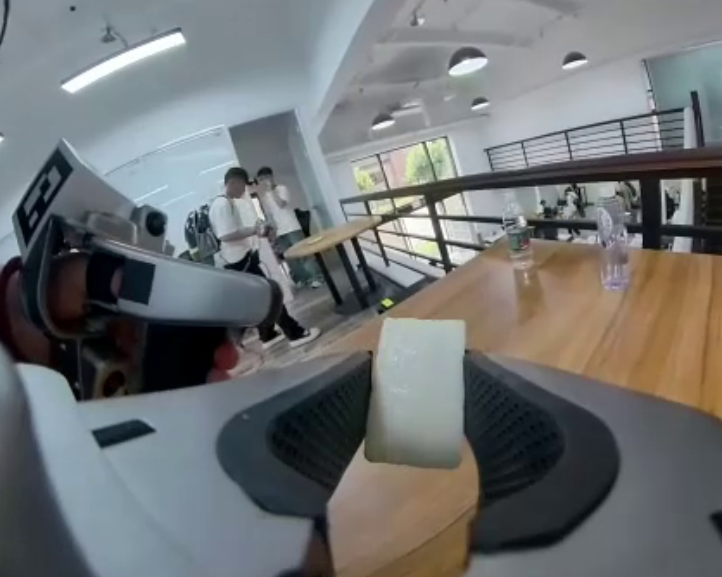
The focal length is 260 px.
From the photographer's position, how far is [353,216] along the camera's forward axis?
139.34 inches

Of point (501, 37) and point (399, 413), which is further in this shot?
point (501, 37)

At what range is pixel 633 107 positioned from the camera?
2448 millimetres

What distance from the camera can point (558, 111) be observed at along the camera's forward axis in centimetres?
386.9

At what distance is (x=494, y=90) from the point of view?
4.66 m

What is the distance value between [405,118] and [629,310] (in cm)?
619.9

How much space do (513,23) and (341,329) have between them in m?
5.56

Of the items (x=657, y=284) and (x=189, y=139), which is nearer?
(x=657, y=284)

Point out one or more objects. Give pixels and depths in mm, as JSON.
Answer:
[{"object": "white food block", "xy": [417, 393], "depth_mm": 108}]

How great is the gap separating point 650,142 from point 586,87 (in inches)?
70.95

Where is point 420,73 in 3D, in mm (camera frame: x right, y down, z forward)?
(1086, -4543, 4278)

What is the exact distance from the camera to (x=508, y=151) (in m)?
5.45

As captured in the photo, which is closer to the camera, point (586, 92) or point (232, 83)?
point (232, 83)

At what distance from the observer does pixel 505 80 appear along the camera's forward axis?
4276mm

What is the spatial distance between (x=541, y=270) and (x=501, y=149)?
6.93 meters

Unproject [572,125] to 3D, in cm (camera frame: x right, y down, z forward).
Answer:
(454.9, -344.7, 375.8)

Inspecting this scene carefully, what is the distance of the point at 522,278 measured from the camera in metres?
0.62

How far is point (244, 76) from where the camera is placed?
2.55m
